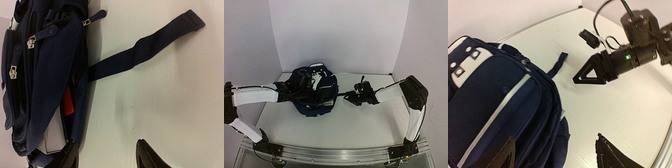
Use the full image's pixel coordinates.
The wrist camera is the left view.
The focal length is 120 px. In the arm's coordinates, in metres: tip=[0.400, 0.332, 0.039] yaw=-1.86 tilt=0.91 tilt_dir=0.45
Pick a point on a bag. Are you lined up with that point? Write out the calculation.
Bag: pixel (42, 66)
Where the gripper would land, going straight down: (136, 134)
Gap right in the image ≈ -0.071 m
Gap up in the image ≈ 0.076 m
Image right, in the arm's axes = (cos(yaw), sin(yaw)) = (cos(-1.86), sin(-1.86)) = (-0.285, -0.958)
Image up, in the arm's axes = (-sin(yaw), cos(yaw)) = (0.958, -0.285)
Move = gap right * image right + gap up * image up = -0.071 * (-0.285, -0.958) + 0.076 * (0.958, -0.285) = (0.093, 0.046) m
Goal = tip + move = (0.400, 0.332) + (0.093, 0.046) = (0.493, 0.378) m
Length of the move = sqrt(0.093^2 + 0.046^2) = 0.104 m
Lined up (within 0.02 m)? 0.104 >= 0.02, so no
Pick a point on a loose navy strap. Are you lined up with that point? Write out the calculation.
Loose navy strap: pixel (147, 52)
Where the gripper would land, going straight down: (136, 134)
Gap right in the image ≈ 0.021 m
Gap up in the image ≈ 0.086 m
Image right, in the arm's axes = (cos(yaw), sin(yaw)) = (cos(-1.86), sin(-1.86)) = (-0.285, -0.958)
Image up, in the arm's axes = (-sin(yaw), cos(yaw)) = (0.958, -0.285)
Move = gap right * image right + gap up * image up = 0.021 * (-0.285, -0.958) + 0.086 * (0.958, -0.285) = (0.076, -0.045) m
Goal = tip + move = (0.400, 0.332) + (0.076, -0.045) = (0.476, 0.287) m
Length of the move = sqrt(0.076^2 + (-0.045)^2) = 0.088 m
Lined up (within 0.02 m)? 0.088 >= 0.02, so no
